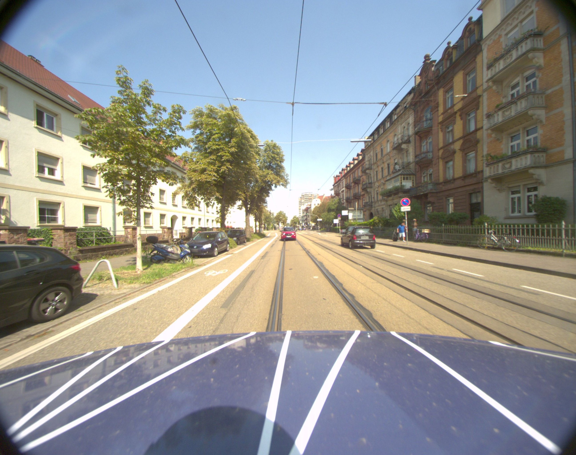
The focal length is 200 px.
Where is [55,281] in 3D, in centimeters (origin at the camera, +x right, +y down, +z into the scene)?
(-440, 97, 380)

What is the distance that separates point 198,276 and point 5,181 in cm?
1314

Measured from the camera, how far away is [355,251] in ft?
39.6

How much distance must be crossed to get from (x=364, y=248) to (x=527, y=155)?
39.8 feet

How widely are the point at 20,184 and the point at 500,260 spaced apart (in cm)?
2438

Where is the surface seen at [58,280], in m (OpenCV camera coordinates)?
(-4.40, 0.97, 3.86)

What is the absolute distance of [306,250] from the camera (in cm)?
1338

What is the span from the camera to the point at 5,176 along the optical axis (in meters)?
10.9

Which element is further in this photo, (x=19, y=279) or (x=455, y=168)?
(x=455, y=168)

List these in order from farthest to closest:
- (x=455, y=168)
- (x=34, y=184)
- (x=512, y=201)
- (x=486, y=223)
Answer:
(x=455, y=168) > (x=512, y=201) > (x=34, y=184) > (x=486, y=223)

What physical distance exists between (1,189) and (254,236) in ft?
67.6

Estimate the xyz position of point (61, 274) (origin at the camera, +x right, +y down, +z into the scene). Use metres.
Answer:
(-4.42, 0.87, 3.93)

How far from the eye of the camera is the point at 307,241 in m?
19.7

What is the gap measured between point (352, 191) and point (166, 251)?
49.5 metres

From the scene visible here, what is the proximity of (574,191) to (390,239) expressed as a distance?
10890 mm

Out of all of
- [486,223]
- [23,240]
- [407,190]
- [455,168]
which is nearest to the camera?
[23,240]

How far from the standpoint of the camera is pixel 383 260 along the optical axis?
29.1 ft

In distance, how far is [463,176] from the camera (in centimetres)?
1906

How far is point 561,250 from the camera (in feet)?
26.8

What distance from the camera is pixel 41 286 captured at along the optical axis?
3632 mm

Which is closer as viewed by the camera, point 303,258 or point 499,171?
point 303,258

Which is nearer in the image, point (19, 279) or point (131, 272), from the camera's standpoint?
point (19, 279)

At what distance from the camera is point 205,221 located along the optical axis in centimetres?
3741
